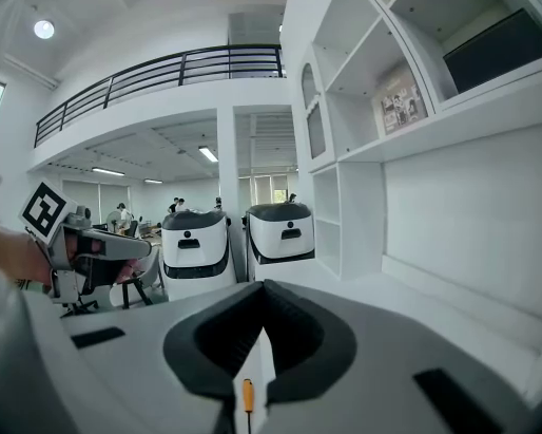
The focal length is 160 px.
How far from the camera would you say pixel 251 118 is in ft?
7.064

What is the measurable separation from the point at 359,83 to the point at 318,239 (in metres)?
0.761

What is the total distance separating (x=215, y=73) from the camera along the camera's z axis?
1713mm

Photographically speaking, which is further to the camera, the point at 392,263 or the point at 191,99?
the point at 191,99

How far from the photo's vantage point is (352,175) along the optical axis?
585mm

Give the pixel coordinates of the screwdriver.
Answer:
[247,394]

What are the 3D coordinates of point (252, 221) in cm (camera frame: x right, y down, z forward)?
(-15.5, 3.6, 133.2)

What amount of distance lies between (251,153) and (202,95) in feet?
7.519

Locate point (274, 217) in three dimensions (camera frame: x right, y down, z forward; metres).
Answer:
(0.028, 0.000, 1.199)

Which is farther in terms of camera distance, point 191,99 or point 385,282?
point 191,99

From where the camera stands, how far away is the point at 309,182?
58.94 inches

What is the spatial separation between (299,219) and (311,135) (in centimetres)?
64.4

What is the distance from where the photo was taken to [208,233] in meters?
1.117

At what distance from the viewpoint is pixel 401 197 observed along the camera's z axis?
0.538m

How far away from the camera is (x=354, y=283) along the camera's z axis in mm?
594

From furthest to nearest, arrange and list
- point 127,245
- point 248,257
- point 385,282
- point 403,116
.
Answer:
point 248,257 > point 385,282 > point 403,116 > point 127,245

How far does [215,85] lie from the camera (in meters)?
1.597

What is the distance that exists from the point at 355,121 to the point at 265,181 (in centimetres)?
410.2
